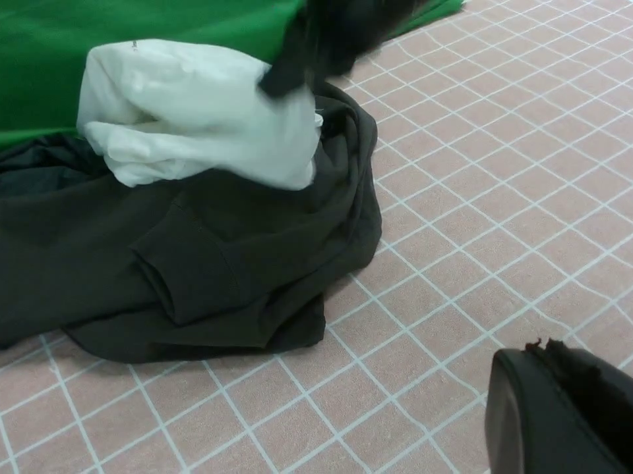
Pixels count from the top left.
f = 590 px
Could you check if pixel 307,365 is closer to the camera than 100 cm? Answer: Yes
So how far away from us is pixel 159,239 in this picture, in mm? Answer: 462 mm
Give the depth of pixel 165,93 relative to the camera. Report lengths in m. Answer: 0.551 m
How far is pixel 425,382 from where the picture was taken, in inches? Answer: 17.2 in
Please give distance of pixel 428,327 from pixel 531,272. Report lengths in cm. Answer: 11.0 cm
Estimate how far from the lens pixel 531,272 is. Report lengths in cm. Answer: 50.8 cm
